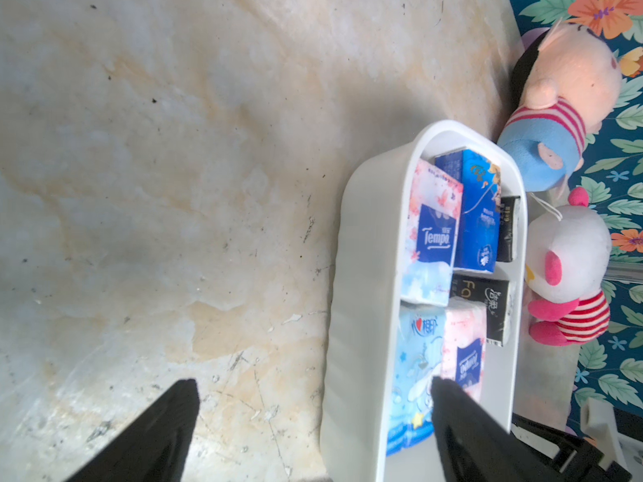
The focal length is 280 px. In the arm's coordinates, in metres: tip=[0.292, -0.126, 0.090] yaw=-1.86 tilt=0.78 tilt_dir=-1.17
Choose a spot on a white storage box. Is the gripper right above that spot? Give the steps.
White storage box: at (355, 438)
Going straight down, the gripper lands at: (239, 331)
Error right in the picture ≈ 0.047 m
Error up in the picture ≈ -0.053 m
Picture right, in the arm's axes = (cos(yaw), sin(yaw)) = (cos(-1.86), sin(-1.86)) = (-0.285, -0.958)
Picture up, in the arm's axes = (-sin(yaw), cos(yaw)) = (0.958, -0.285)
Move = error right × picture right + error up × picture up = 0.047 × (-0.285, -0.958) + (-0.053) × (0.958, -0.285) = (-0.064, -0.030) m
Target = tip + move = (0.292, -0.126) + (-0.064, -0.030) = (0.228, -0.156) m
Length of the move = √((-0.064)² + (-0.030)²) = 0.071 m
Lined up (within 0.02 m)? 0.071 ≥ 0.02, so no
